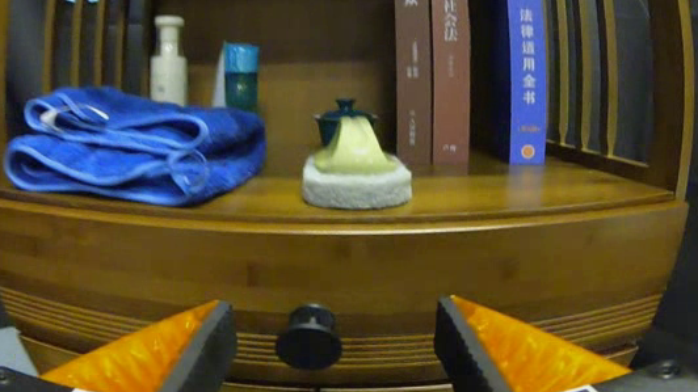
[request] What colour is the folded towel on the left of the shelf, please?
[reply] Blue.
[request] i need the depth for the point @ (147, 270)
Measure in centimetres.
[reply] 24.5cm
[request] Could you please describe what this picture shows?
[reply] A gripper with two orange-lined fingers faces a curved wooden cabinet whose shelf holds a folded cloth, a brush-like object with a handle, a few containers and some upright books.
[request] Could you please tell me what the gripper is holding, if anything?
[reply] It isn't holding anything.
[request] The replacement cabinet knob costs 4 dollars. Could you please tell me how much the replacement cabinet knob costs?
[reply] 4 dollars.
[request] Which is farther away in this picture, the spot at pixel (668, 320) or the folded blue towel @ (133, 146)?
[reply] the spot at pixel (668, 320)
[request] From the camera's point of view, which is nearer: the wooden countertop @ (541, 185) or the slim white bottle @ (168, 60)?
[reply] the wooden countertop
